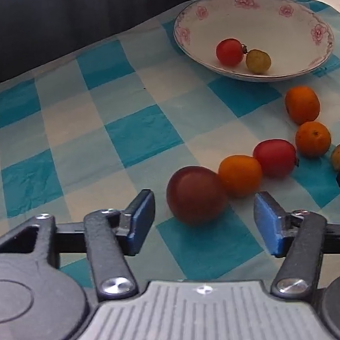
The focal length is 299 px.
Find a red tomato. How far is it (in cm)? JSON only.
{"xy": [230, 52], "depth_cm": 29.8}
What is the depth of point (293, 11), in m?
0.360
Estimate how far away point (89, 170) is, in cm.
23.7
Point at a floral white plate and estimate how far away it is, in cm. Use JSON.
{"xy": [318, 31], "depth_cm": 32.8}
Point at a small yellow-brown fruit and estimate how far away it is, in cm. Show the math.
Location: (258, 61)
Edge pixels: (245, 58), (270, 66)
Apparent span = √((270 - 245)² + (66 - 58)²) = 26 px
True span ≈ 2.7 cm
Distance from the camera = focal length · true span / apparent span = 299 · 2.7 / 26 = 31.1 cm
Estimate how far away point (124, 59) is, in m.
0.332
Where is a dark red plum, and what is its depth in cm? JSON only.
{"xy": [196, 195], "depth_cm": 18.8}
